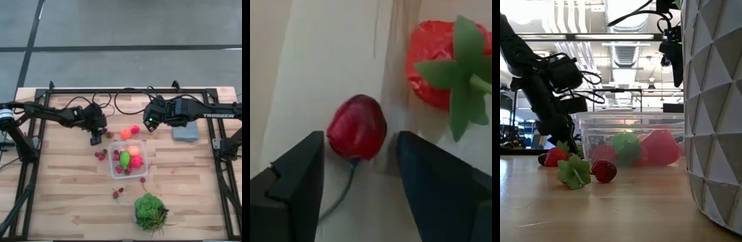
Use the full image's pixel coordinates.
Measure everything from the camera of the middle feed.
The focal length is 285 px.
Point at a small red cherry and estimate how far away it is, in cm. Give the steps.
Position in the image: (357, 128)
Opposite edges: (335, 153), (380, 108)
Apparent size = sqrt((380 - 335)^2 + (153 - 108)^2) = 64 px
Real size ≈ 2.3 cm
Depth = focal length * real size / apparent size = 285 * 2.3 / 64 = 10.2 cm
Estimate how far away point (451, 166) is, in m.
0.075
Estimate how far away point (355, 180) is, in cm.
11.0
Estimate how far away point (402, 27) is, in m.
0.121
